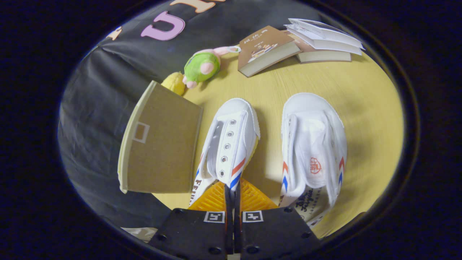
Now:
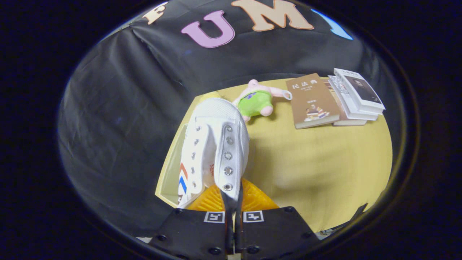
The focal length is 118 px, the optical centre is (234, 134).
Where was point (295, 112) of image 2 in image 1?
[240, 60]
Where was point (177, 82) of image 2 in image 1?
[152, 76]
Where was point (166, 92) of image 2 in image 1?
[144, 88]
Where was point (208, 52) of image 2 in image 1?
[170, 42]
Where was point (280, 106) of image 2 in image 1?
[233, 63]
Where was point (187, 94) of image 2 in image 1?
hidden
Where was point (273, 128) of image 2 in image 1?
[222, 85]
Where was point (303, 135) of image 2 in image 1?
[256, 82]
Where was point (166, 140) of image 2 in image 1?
hidden
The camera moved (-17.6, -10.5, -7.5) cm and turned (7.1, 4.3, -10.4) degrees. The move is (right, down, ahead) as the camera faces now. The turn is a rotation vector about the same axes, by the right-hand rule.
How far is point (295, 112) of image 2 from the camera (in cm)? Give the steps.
Same point in image 1: (240, 60)
Lens distortion: too large to triangulate
Depth ≈ 36.6 cm
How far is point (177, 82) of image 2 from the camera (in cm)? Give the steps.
Same point in image 1: (152, 76)
Lens distortion: too large to triangulate
Depth ≈ 81.4 cm
